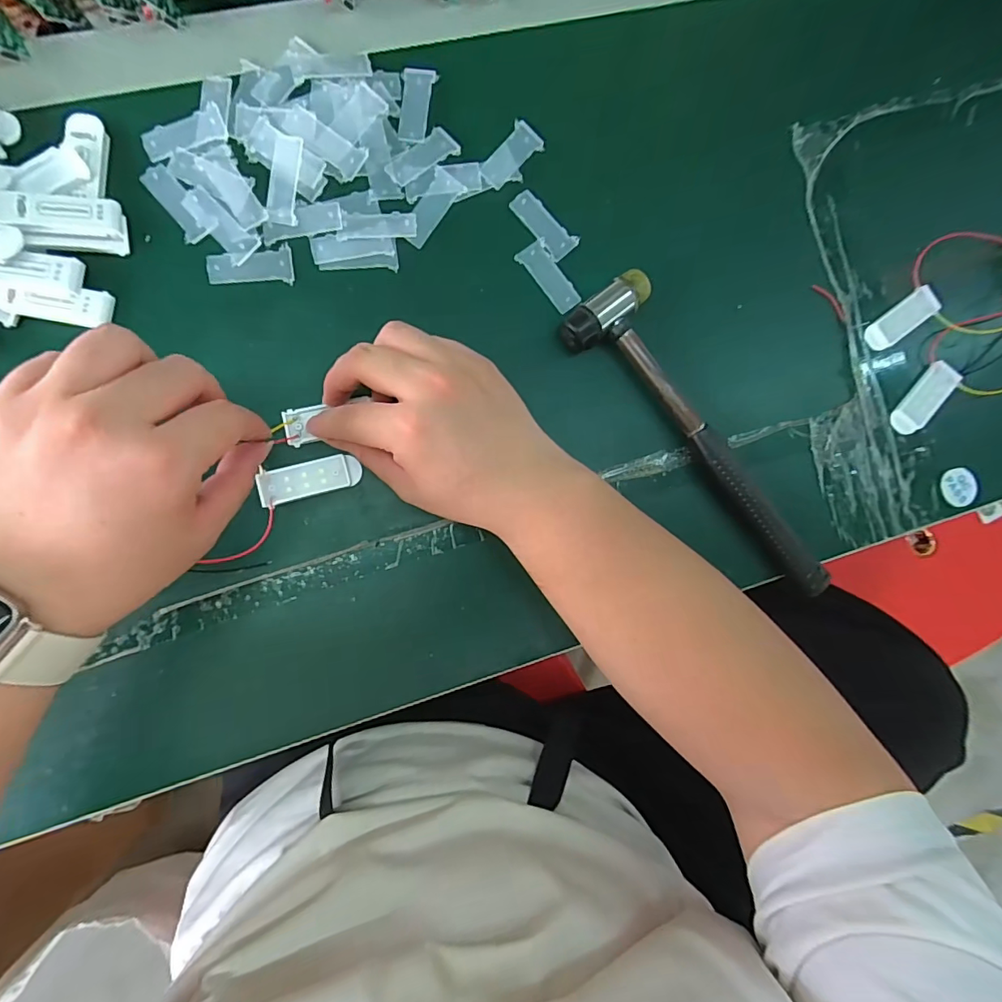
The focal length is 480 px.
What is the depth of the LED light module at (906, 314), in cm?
34.0
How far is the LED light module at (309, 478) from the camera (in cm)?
28.7
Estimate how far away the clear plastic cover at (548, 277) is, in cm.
31.2
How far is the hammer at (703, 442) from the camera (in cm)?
31.2
